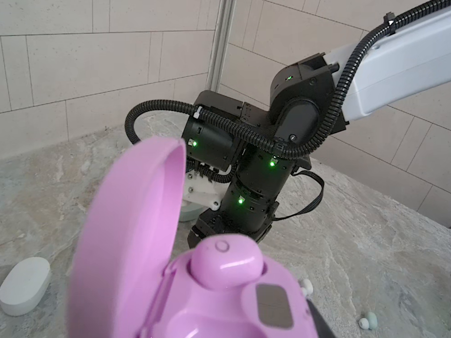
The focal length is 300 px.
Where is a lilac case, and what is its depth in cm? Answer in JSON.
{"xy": [224, 324], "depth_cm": 7.0}
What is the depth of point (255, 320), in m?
0.070
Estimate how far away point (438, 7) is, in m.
0.267
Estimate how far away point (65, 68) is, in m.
0.591
